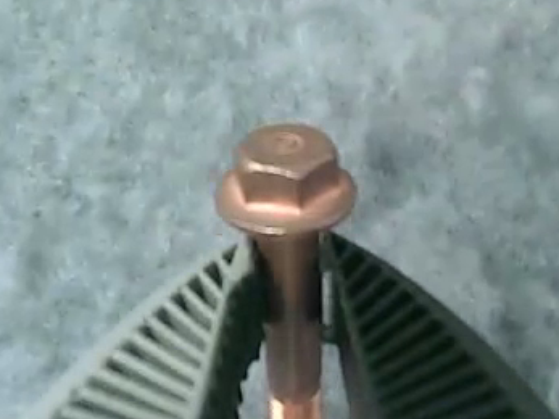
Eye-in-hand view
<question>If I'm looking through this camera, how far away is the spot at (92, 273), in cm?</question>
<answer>16.6</answer>
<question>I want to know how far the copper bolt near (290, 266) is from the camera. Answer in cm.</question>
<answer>11.7</answer>
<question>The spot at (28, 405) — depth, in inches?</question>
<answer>6.4</answer>
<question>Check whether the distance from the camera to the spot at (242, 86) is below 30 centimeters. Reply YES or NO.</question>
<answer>YES</answer>
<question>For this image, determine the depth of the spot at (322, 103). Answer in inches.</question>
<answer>6.7</answer>
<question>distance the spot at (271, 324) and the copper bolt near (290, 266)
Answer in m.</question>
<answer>0.016</answer>
